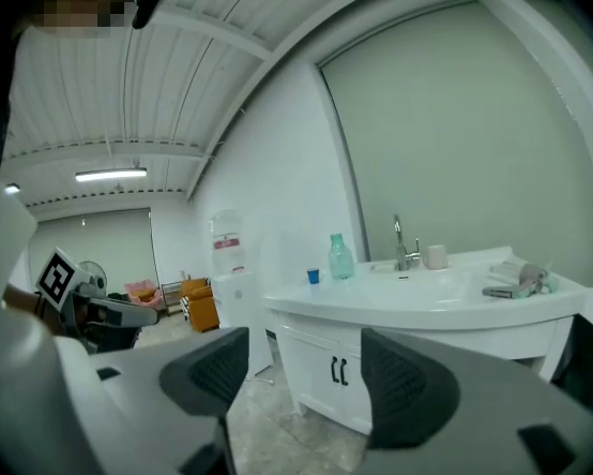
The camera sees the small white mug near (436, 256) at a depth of 54.8cm.
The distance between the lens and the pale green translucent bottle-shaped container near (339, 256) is 82.1cm.
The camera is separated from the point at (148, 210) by 326.8cm.
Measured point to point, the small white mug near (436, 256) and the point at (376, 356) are 72.4cm apart.
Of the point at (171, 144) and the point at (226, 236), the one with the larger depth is the point at (171, 144).
